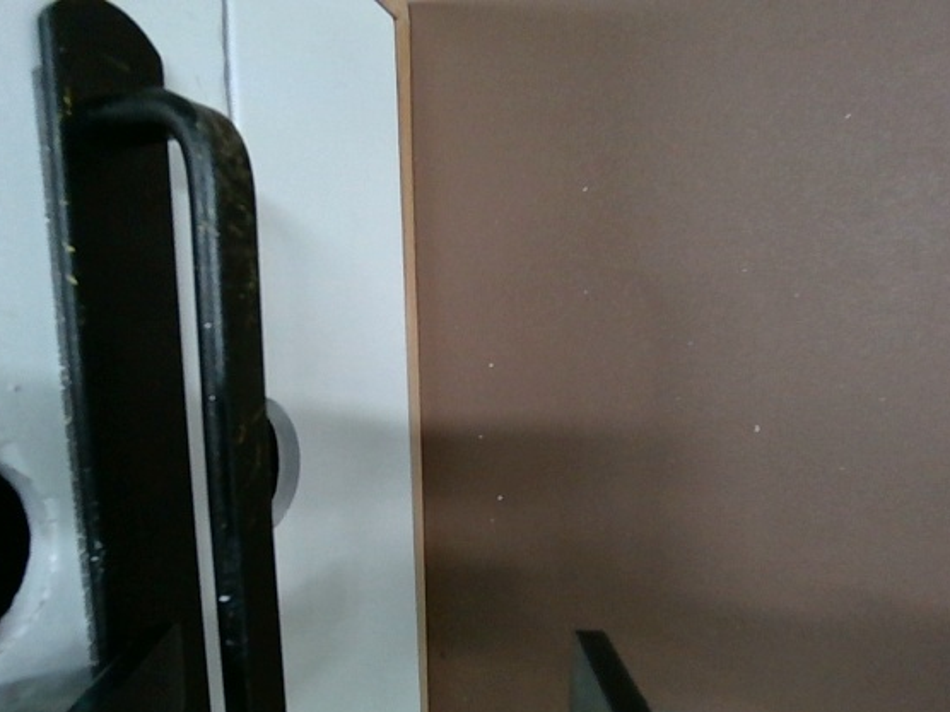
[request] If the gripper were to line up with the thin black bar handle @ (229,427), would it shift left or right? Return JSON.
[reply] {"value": "left"}
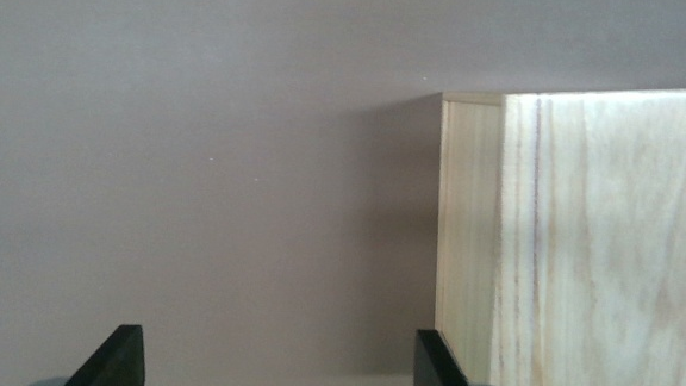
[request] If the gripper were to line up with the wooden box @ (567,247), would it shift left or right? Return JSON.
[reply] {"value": "right"}
